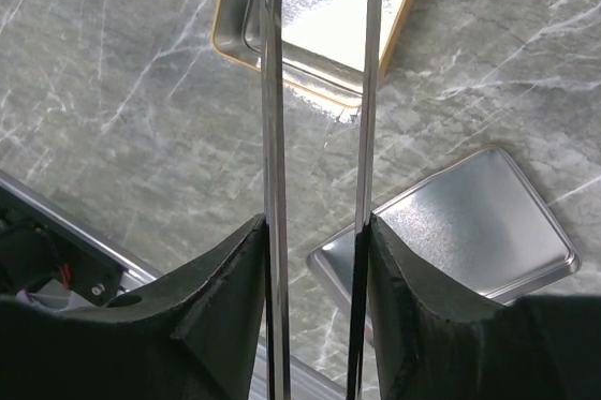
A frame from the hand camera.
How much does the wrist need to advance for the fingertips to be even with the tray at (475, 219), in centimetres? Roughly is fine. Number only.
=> 10
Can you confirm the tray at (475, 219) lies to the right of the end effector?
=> Yes
